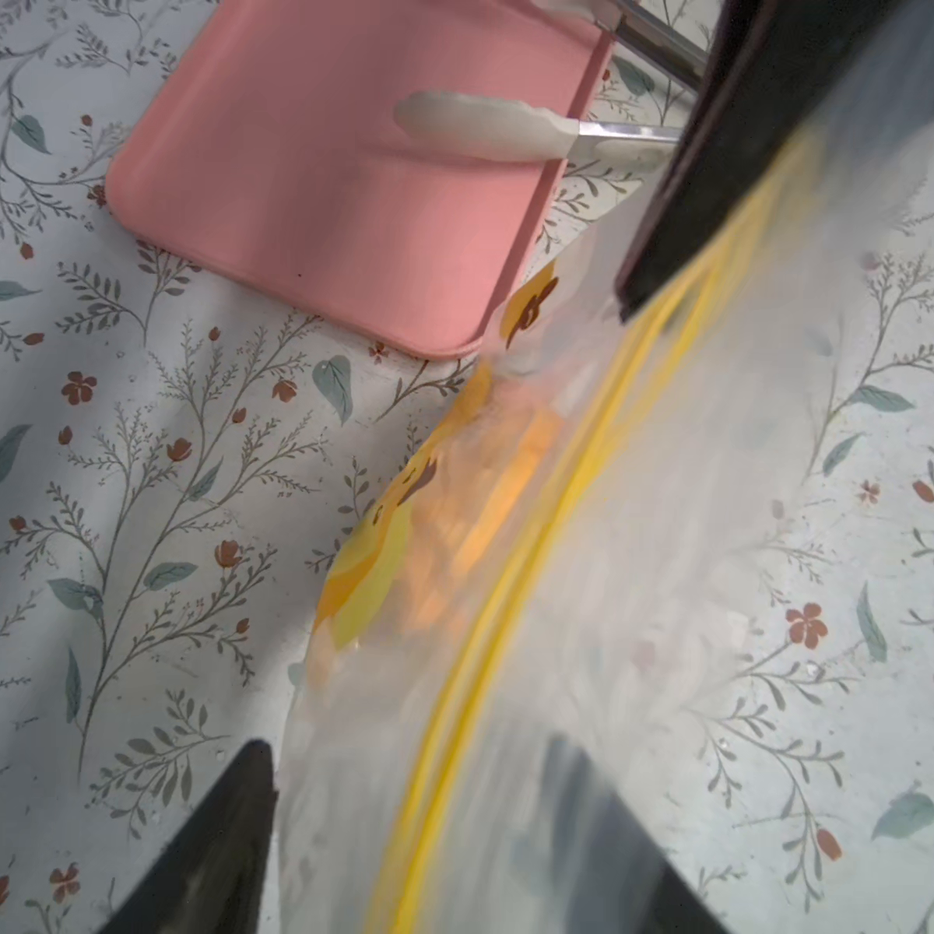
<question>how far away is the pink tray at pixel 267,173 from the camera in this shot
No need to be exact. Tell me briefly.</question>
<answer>In this image, the depth of the pink tray at pixel 267,173 is roughly 11 inches.</answer>
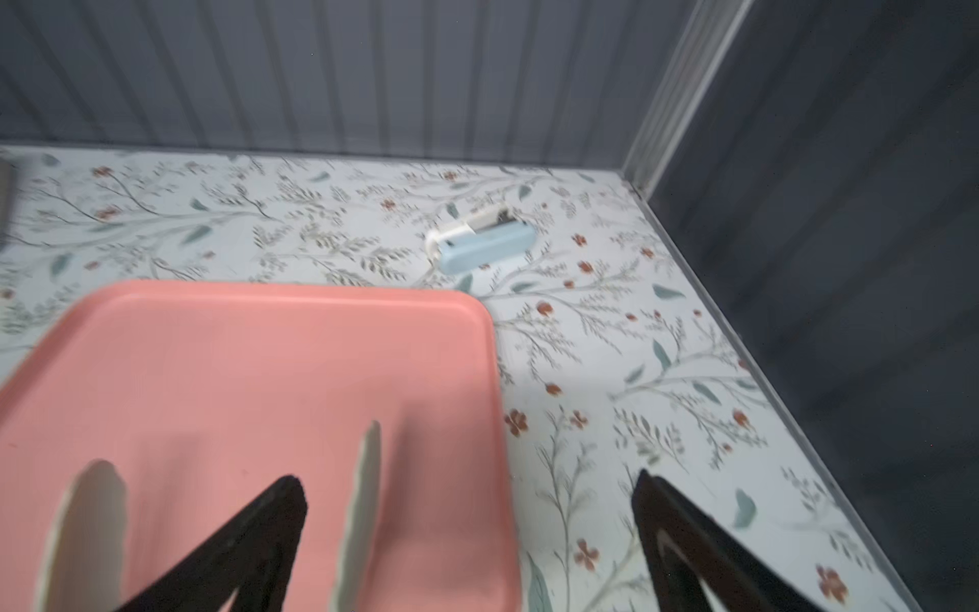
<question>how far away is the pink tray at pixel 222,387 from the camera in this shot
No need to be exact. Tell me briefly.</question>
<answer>In this image, the depth of the pink tray at pixel 222,387 is roughly 9 inches.</answer>
